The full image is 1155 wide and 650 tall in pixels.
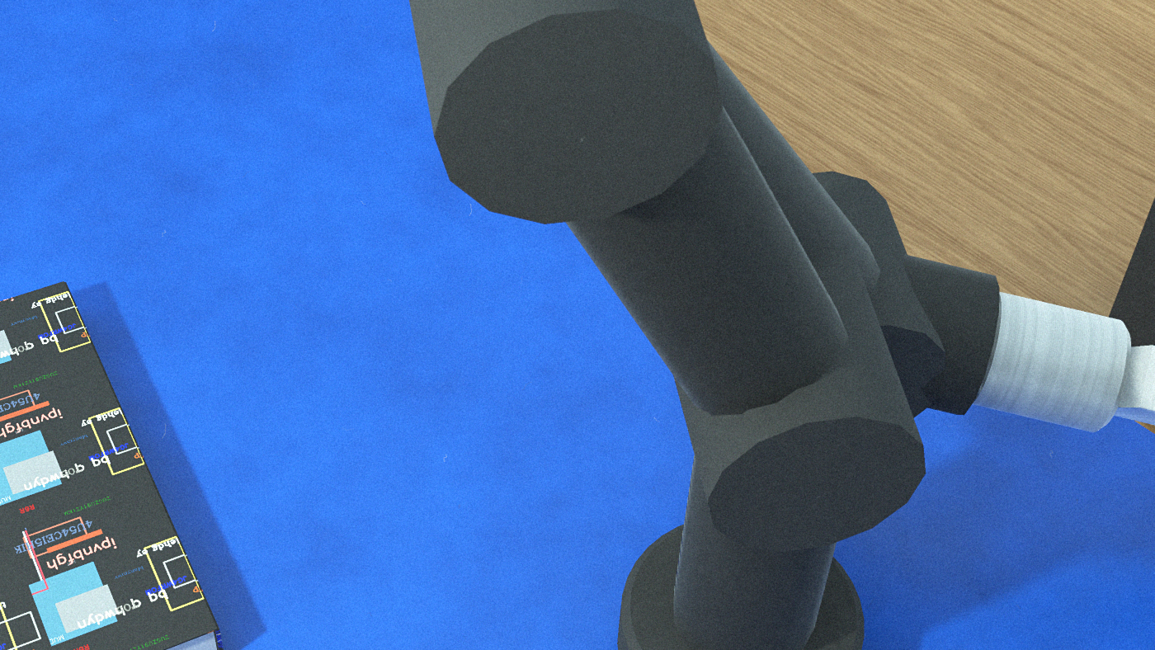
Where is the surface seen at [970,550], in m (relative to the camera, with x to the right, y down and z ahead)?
(0.194, 0.111, 0.950)

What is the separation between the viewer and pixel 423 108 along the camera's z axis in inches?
44.85

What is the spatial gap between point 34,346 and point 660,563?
33.7 cm

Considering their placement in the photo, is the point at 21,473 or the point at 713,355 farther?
the point at 21,473

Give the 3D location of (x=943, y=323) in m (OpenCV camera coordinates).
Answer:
(0.159, -0.001, 0.839)

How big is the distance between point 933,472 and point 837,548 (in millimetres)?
72

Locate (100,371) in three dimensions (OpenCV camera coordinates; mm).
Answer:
(-239, 23, 963)

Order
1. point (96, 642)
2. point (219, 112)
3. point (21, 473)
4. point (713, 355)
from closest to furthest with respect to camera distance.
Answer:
point (713, 355) → point (96, 642) → point (21, 473) → point (219, 112)

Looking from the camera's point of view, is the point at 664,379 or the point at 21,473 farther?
the point at 664,379

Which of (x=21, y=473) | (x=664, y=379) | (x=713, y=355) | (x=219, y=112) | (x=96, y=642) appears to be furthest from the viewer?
(x=219, y=112)

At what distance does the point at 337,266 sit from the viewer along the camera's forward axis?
1054 mm

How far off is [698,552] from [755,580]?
28 millimetres

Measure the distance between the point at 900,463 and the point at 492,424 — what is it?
30.9cm

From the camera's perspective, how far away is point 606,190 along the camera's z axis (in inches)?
23.08

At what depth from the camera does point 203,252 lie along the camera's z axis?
3.467 feet

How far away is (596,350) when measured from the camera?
102.3 centimetres

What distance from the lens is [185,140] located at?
1113 millimetres

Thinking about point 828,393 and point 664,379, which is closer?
point 828,393

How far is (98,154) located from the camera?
1102 millimetres

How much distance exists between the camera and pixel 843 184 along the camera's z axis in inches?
34.10

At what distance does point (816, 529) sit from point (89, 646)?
0.336 metres

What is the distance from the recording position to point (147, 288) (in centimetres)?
103.8

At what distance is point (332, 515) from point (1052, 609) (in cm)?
35.3
